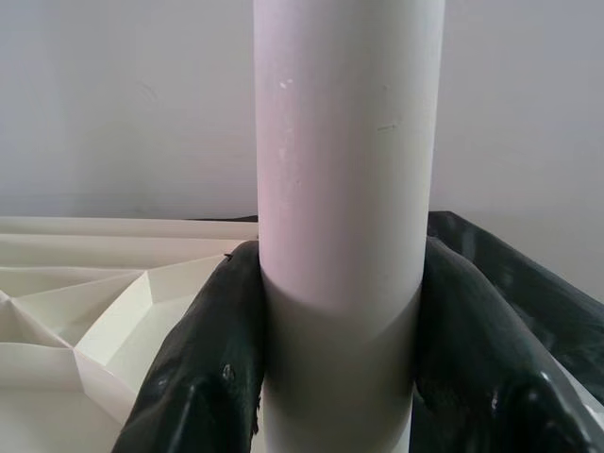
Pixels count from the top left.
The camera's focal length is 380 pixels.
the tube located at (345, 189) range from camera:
2.5 inches
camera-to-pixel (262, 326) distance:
2.8 inches
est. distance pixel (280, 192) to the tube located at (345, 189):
0.5 inches
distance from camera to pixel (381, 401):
2.8 inches
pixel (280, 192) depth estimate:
2.6 inches
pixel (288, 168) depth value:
2.5 inches
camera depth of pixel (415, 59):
2.4 inches
